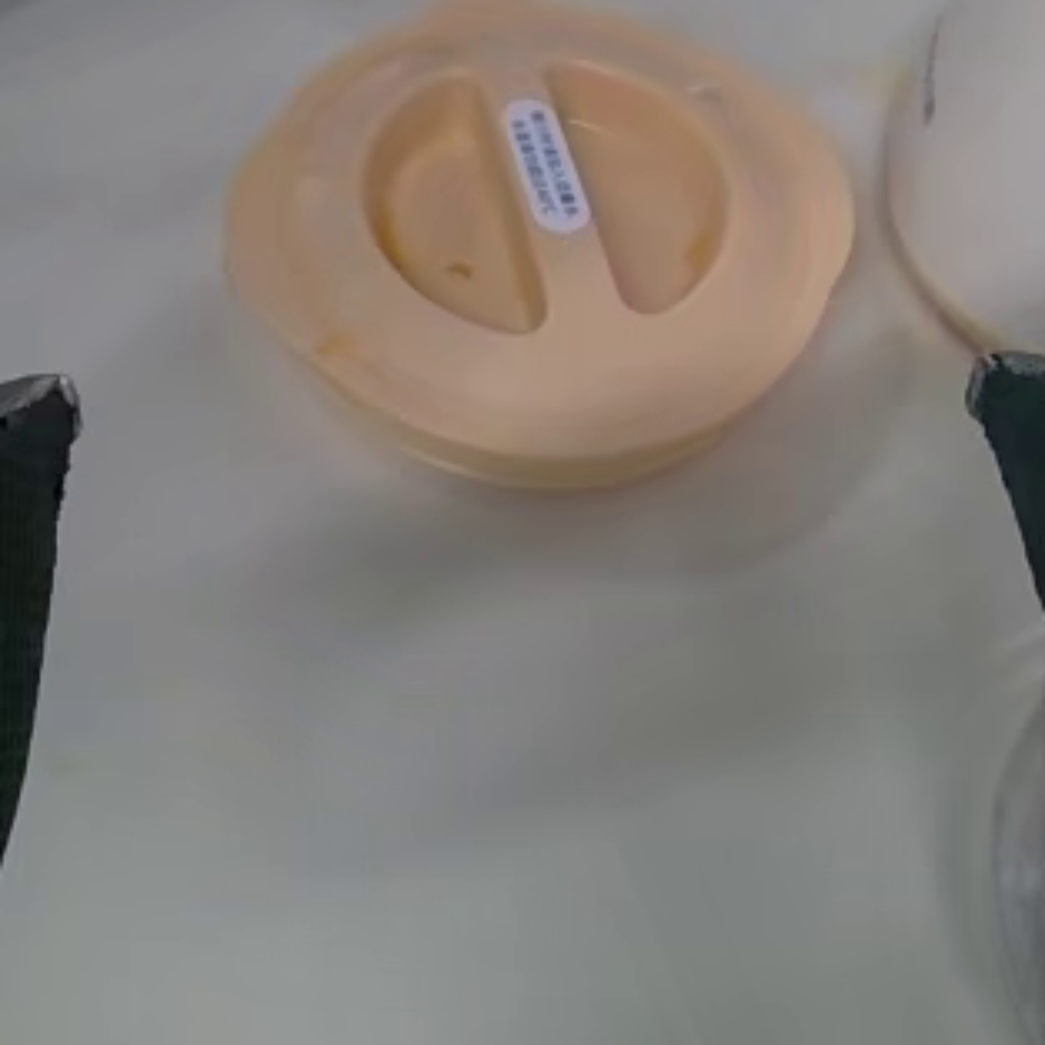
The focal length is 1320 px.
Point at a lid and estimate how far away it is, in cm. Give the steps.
Pixel: (545, 235)
Opposite edges: (340, 61), (751, 403)
Span in the image = sqrt((751 - 340)^2 + (403 - 61)^2) = 535 px
Physical span: about 12.5 cm
Distance = focal length * physical span / span in the image = 1320 * 12.5 / 535 = 30.8 cm
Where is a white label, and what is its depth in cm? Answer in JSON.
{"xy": [545, 161], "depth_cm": 29.3}
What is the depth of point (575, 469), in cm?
27.1
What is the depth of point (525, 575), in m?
0.264
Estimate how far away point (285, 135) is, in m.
0.302
